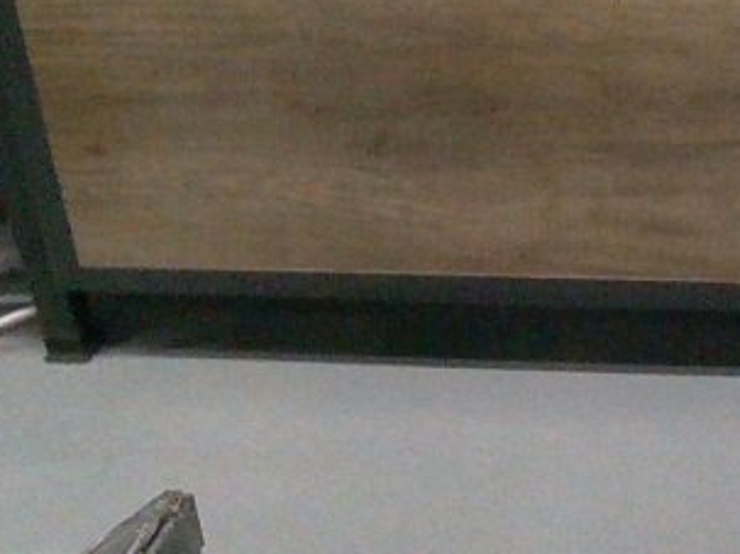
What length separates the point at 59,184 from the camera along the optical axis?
1021mm

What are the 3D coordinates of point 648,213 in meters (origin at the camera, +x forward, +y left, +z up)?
(0.897, -0.263, 0.061)

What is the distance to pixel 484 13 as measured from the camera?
0.836m

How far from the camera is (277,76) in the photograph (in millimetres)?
908

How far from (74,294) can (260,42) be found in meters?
0.376

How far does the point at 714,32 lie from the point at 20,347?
809 mm

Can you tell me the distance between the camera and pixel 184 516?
3.98 inches

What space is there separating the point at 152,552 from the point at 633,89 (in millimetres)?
811

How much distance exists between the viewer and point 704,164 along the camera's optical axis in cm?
85.9

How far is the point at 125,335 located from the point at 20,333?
0.124m

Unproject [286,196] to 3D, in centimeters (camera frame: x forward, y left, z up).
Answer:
(97.0, 7.7, 7.7)

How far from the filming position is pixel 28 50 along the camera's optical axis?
3.121 feet

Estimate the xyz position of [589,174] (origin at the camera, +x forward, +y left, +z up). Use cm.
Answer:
(89.0, -20.4, 9.6)

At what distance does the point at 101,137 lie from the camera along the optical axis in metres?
0.982

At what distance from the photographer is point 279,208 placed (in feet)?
3.217

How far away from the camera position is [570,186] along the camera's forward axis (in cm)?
90.0

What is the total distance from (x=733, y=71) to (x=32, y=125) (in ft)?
2.152

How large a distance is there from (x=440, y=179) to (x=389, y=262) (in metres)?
0.110
